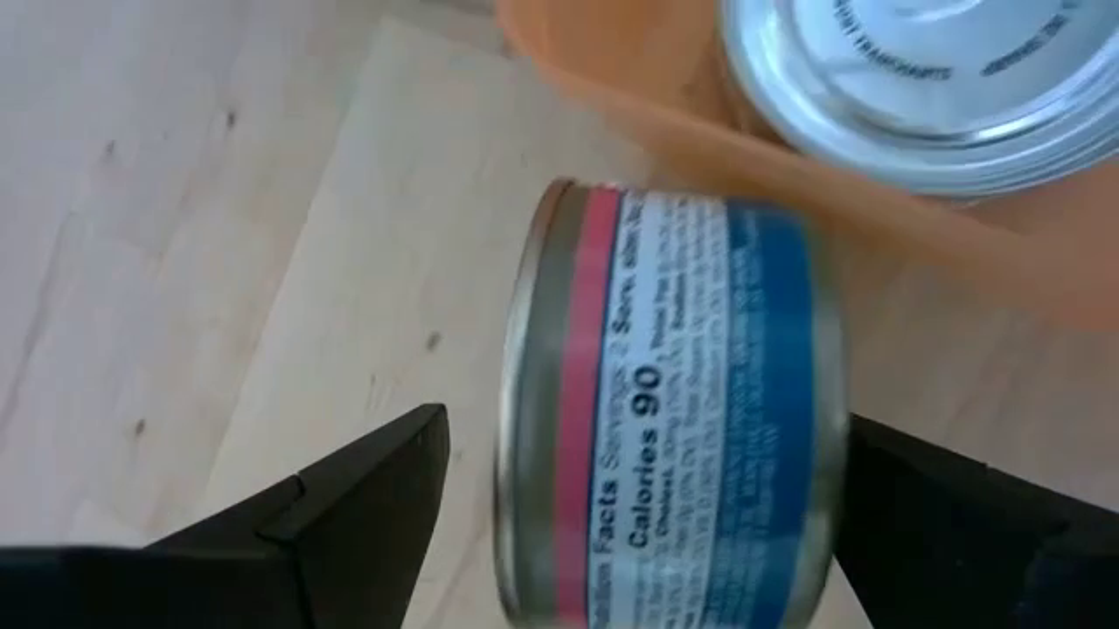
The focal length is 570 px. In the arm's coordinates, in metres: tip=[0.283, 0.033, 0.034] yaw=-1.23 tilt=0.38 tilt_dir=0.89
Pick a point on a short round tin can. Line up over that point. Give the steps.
Short round tin can: at (674, 402)
Going straight down, the gripper lands at: (616, 419)
Gap right in the picture: about 0.012 m
Gap up in the picture: about 0.010 m
Picture right, in the arm's axes = (cos(yaw), sin(yaw)) = (cos(-1.23), sin(-1.23)) = (0.334, -0.942)
Picture up, in the arm's axes = (-sin(yaw), cos(yaw)) = (0.942, 0.334)
Move = gap right * picture right + gap up * picture up = 0.012 * (0.334, -0.942) + 0.010 * (0.942, 0.334) = (0.013, -0.008) m
New position = tip + move = (0.283, 0.033) + (0.013, -0.008) = (0.296, 0.025) m
Length of the move = sqrt(0.013^2 + (-0.008)^2) = 0.015 m
Lined up before the move (within 0.02 m)? 0.015 < 0.02, so yes
